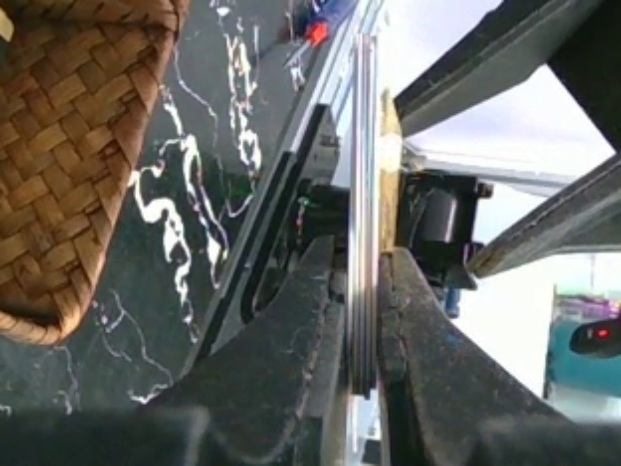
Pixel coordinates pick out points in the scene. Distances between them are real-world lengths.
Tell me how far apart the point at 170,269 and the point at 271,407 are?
0.41 meters

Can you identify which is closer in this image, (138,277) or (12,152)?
(12,152)

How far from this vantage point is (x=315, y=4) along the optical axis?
661 millimetres

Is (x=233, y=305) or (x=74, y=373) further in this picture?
(x=233, y=305)

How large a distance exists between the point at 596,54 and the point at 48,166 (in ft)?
0.55

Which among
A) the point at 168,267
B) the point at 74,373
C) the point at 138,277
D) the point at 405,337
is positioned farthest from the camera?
the point at 168,267

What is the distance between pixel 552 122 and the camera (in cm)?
91.9

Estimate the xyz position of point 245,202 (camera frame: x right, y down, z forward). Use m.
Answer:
(-0.042, -0.021, 0.578)

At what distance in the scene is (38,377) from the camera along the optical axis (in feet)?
1.24

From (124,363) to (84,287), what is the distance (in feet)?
0.67

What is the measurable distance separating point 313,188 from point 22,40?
15.20 inches

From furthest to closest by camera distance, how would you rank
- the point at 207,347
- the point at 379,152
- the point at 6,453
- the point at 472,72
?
the point at 207,347 > the point at 472,72 > the point at 379,152 > the point at 6,453

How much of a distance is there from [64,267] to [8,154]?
4.7 cm

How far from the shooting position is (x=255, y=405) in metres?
0.08

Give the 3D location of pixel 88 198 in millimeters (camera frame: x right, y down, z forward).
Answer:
(-66, -11, 262)

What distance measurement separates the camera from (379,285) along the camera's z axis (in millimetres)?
118

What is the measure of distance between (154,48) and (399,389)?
0.21 metres

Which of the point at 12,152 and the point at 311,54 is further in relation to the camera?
the point at 311,54

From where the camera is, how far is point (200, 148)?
494 millimetres

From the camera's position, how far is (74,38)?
0.942ft

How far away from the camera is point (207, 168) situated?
1.674ft

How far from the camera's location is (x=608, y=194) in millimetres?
192

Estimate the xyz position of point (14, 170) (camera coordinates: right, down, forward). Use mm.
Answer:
(-91, -20, 273)
